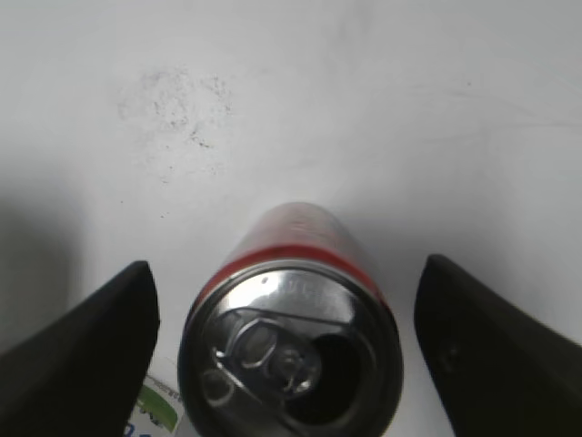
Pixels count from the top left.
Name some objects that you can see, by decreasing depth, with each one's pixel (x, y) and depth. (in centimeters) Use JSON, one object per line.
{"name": "green and white packet", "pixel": [158, 410], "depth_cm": 23.9}
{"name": "red soda can", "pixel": [295, 334], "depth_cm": 10.7}

